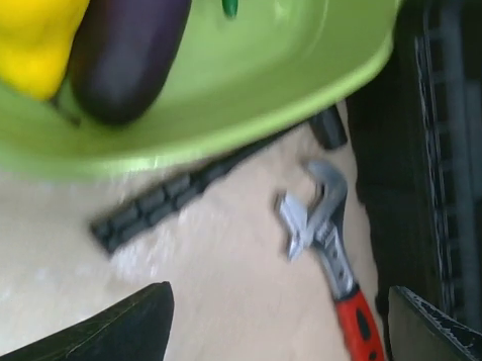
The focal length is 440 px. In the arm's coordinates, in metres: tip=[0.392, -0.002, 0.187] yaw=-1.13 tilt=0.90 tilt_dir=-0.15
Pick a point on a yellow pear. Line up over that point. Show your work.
Yellow pear: pixel (13, 15)
Where the gripper would land: (141, 232)
Error right in the image ≈ -0.066 m
Error up in the image ≈ 0.107 m
Image right, in the arm's axes = (cos(yaw), sin(yaw)) = (cos(-1.13), sin(-1.13)) = (0.427, -0.904)
Image up, in the arm's axes = (-sin(yaw), cos(yaw)) = (0.904, 0.427)
Move = error right * image right + error up * image up = -0.066 * (0.427, -0.904) + 0.107 * (0.904, 0.427) = (0.069, 0.105) m
Goal = tip + move = (0.392, -0.002) + (0.069, 0.105) = (0.461, 0.103) m
Distance to move = sqrt(0.069^2 + 0.105^2) = 0.126 m
Lined up before moving (within 0.02 m)? 0.126 >= 0.02, so no
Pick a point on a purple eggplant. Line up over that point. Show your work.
Purple eggplant: pixel (135, 18)
Where the gripper would land: (141, 232)
Error right in the image ≈ -0.010 m
Error up in the image ≈ 0.120 m
Image right, in the arm's axes = (cos(yaw), sin(yaw)) = (cos(-1.13), sin(-1.13)) = (0.427, -0.904)
Image up, in the arm's axes = (-sin(yaw), cos(yaw)) = (0.904, 0.427)
Move = error right * image right + error up * image up = -0.010 * (0.427, -0.904) + 0.120 * (0.904, 0.427) = (0.104, 0.060) m
Goal = tip + move = (0.392, -0.002) + (0.104, 0.060) = (0.496, 0.058) m
Distance to move = sqrt(0.104^2 + 0.060^2) = 0.120 m
Lined up before moving (within 0.02 m)? 0.120 >= 0.02, so no
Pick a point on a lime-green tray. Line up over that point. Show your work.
Lime-green tray: pixel (269, 64)
Where the gripper would land: (141, 232)
Error right in the image ≈ 0.094 m
Error up in the image ≈ 0.117 m
Image right, in the arm's axes = (cos(yaw), sin(yaw)) = (cos(-1.13), sin(-1.13)) = (0.427, -0.904)
Image up, in the arm's axes = (-sin(yaw), cos(yaw)) = (0.904, 0.427)
Move = error right * image right + error up * image up = 0.094 * (0.427, -0.904) + 0.117 * (0.904, 0.427) = (0.146, -0.035) m
Goal = tip + move = (0.392, -0.002) + (0.146, -0.035) = (0.538, -0.037) m
Distance to move = sqrt(0.146^2 + (-0.035)^2) = 0.150 m
Lined up before moving (within 0.02 m)? 0.150 >= 0.02, so no
